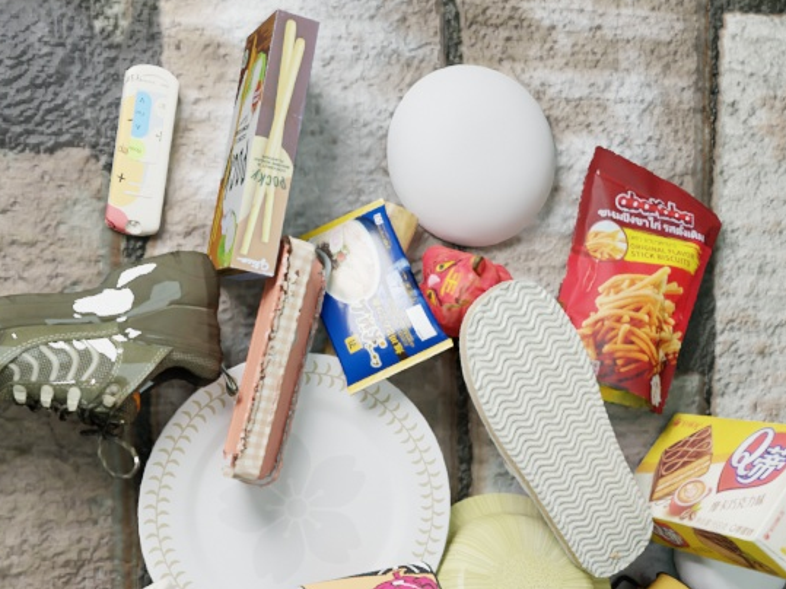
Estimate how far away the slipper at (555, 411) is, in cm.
108.7
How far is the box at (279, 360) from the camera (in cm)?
98.9
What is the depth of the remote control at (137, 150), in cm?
100.0
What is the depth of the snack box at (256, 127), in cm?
99.5
